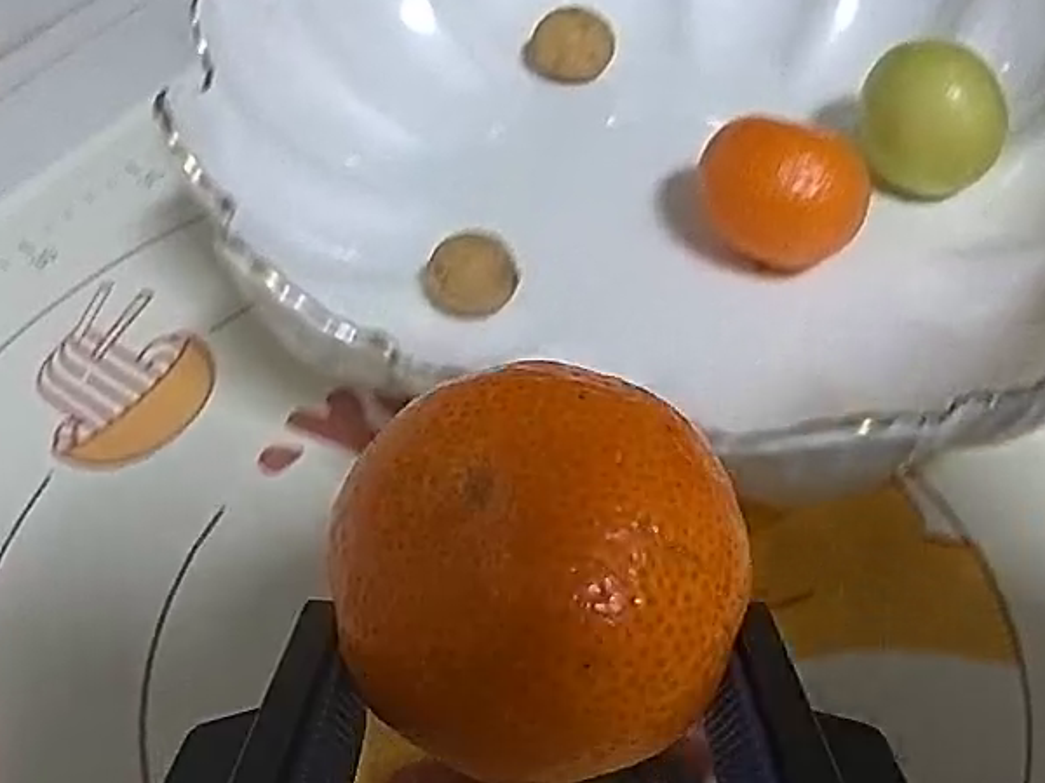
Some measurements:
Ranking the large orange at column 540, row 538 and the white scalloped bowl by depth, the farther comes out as the white scalloped bowl.
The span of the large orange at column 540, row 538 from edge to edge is 4.2 centimetres.
